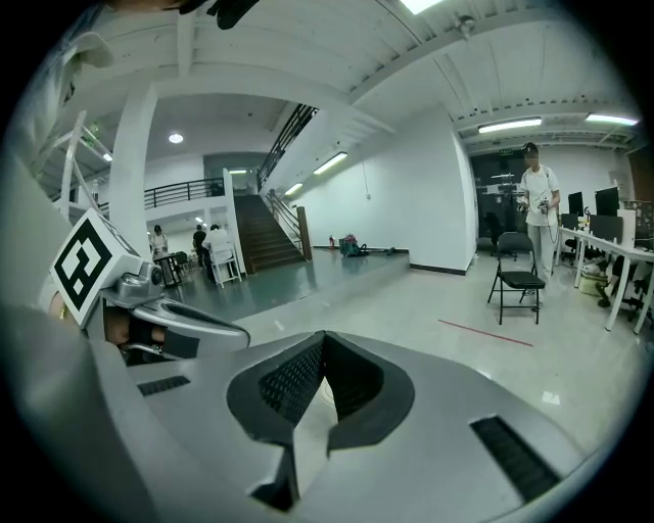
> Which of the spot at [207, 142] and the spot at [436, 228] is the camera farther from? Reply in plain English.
That would be the spot at [207, 142].
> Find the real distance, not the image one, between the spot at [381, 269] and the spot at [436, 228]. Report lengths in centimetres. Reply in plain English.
About 123 cm apart.
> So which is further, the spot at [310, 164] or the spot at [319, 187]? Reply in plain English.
The spot at [319, 187] is further away.
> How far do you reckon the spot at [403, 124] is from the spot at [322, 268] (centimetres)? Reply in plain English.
Best guess: 313 cm.
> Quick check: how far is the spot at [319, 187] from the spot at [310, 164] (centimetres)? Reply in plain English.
I'd say 103 cm.
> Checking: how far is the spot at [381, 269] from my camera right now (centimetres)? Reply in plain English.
It's 231 cm away.
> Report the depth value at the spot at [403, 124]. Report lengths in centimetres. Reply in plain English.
It's roughly 216 cm from the lens.
